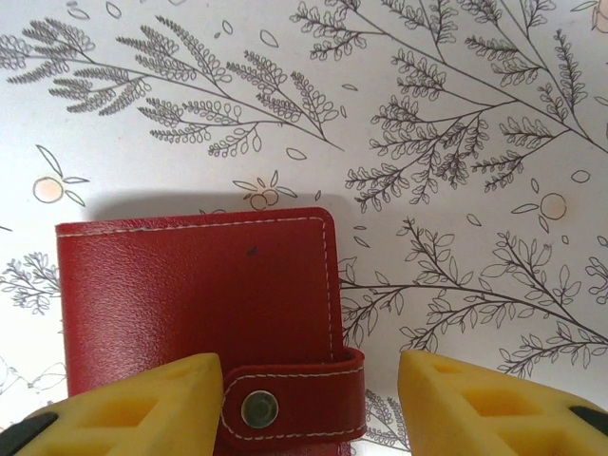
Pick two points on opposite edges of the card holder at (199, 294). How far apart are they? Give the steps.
True span ~ 7.3 cm
Opposite edges: (65, 348), (342, 329)
Span in the image = sqrt((342 - 65)**2 + (348 - 329)**2) = 278 px
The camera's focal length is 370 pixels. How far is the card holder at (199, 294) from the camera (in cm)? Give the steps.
Distance = focal length * true span / span in the image = 370 * 7.3 / 278 = 9.7 cm
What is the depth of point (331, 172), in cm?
11.6
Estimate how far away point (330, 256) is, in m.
0.098
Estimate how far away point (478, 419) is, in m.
0.060
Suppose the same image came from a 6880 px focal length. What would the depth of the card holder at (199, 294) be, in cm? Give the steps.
Distance = focal length * true span / span in the image = 6880 * 7.3 / 278 = 180.7 cm
